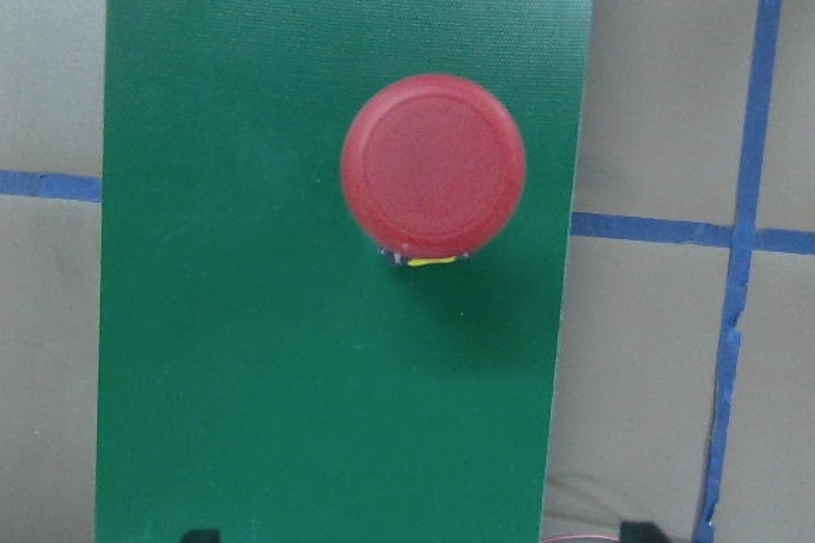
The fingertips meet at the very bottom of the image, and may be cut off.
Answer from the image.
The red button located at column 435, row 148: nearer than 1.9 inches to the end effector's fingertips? No
